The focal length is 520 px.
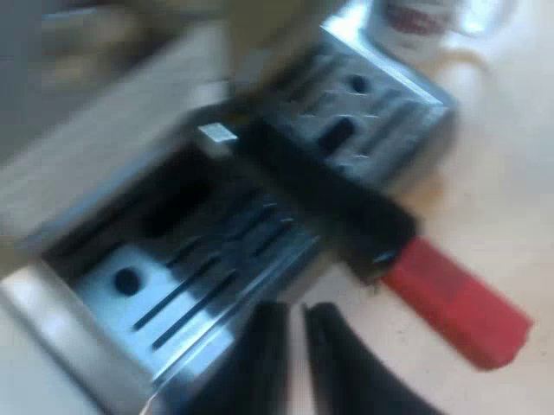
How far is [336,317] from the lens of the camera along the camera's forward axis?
106mm

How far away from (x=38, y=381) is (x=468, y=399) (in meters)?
0.267

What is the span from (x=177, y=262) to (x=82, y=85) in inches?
8.59

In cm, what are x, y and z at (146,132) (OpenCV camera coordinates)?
(-3.5, -2.3, 13.5)

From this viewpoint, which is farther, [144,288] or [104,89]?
[144,288]

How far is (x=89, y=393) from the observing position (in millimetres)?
286

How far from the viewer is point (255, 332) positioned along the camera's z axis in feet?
0.326

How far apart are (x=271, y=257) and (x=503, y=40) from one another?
0.351m

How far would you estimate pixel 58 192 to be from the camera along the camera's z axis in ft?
0.403

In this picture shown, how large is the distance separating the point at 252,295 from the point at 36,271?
127 mm

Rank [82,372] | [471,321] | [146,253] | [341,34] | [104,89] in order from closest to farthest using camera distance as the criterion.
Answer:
[104,89] < [471,321] < [82,372] < [146,253] < [341,34]

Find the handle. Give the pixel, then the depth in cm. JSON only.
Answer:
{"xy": [346, 199], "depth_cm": 19.4}

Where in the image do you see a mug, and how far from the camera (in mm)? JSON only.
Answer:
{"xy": [424, 22], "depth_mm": 436}

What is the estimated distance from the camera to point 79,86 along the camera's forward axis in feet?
0.355

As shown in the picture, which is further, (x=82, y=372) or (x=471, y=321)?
(x=82, y=372)

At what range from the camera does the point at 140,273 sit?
31.4 centimetres

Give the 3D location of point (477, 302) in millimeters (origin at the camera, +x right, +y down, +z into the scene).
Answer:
(64, 27, 174)

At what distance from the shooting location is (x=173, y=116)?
0.460 feet

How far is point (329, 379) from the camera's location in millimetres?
103
